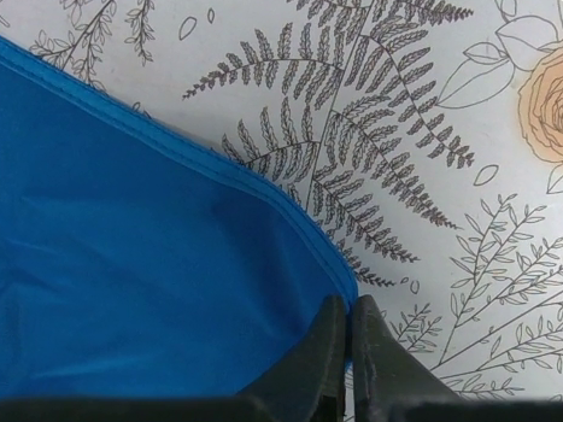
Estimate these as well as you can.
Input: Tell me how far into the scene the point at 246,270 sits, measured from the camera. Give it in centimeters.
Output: 19.6 centimeters from the camera.
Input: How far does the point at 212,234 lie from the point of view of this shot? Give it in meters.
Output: The camera is 0.196 meters from the point at 212,234.
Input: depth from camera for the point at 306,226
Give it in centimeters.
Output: 18.5 centimeters.
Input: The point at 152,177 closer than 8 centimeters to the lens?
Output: no
